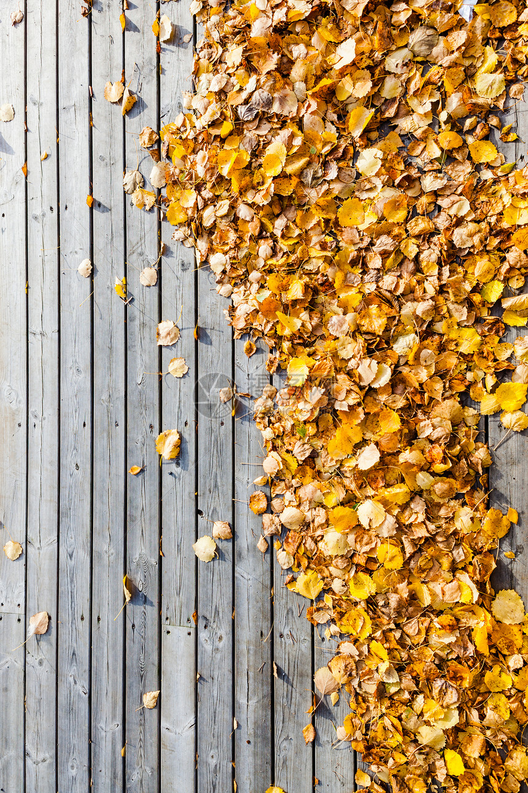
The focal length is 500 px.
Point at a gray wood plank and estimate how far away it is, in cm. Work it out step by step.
Pixel: (141, 425)
Endpoints: (141, 3), (147, 792)
Size in the image = √((147 - 141)² + (792 - 3)²) = 789 px
Physical size ≈ 225.0 cm
Distance from the camera = focal length · physical size / size in the image = 500 · 225.0 / 789 = 142.6 cm
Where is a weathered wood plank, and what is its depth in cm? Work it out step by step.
Pixel: (188, 457)
Endpoints: (177, 8), (182, 785)
Size in the image = √((182 - 177)² + (785 - 8)²) = 777 px
Physical size ≈ 217.1 cm
Distance from the camera = focal length · physical size / size in the image = 500 · 217.1 / 777 = 139.7 cm
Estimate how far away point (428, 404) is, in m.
1.251
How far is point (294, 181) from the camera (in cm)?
130.2
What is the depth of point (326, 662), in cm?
131.1
